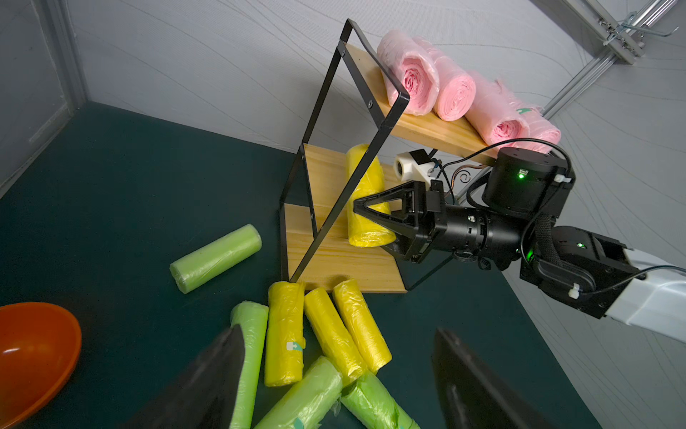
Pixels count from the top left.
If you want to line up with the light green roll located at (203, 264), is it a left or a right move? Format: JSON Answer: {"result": "left"}
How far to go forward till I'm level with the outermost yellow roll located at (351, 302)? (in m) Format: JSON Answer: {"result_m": 0.244}
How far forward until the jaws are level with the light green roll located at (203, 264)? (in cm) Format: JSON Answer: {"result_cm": 23.2}
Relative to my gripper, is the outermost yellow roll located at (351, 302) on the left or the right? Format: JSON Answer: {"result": "right"}
